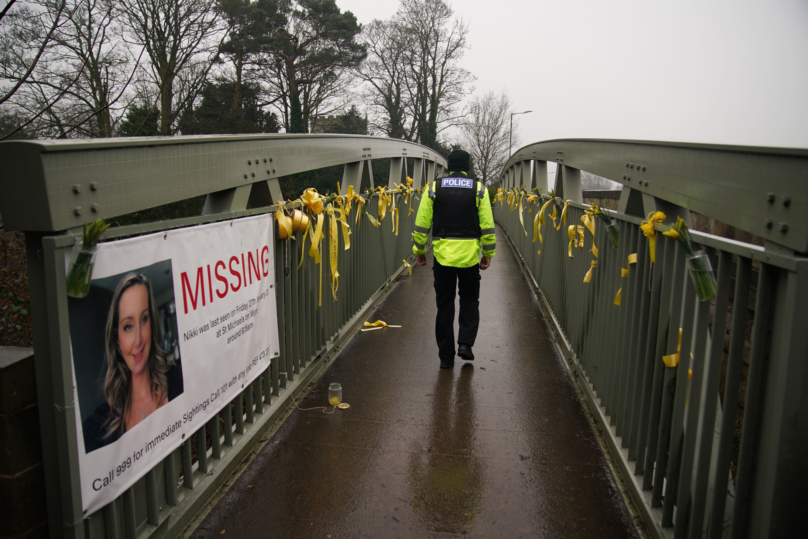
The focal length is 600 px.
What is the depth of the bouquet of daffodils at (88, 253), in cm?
198.5
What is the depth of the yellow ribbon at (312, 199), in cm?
426.6
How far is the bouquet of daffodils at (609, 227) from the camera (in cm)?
355.3
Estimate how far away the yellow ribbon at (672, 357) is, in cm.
260.2
